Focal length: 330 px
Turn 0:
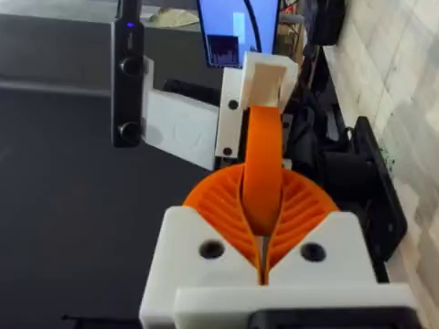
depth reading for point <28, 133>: 2.75 meters
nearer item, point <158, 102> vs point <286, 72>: Point <286, 72>
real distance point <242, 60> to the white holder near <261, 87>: 1.87 meters
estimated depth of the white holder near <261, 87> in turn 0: 0.22 meters
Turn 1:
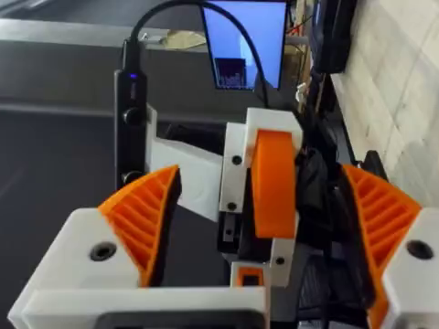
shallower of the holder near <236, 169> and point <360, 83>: The holder near <236, 169>
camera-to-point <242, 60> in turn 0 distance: 2.00 meters
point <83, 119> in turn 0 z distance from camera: 2.92 meters
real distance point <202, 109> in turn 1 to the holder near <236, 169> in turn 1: 3.15 meters
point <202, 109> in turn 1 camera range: 3.35 meters
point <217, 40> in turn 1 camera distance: 1.68 meters
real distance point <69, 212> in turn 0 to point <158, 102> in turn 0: 2.18 meters
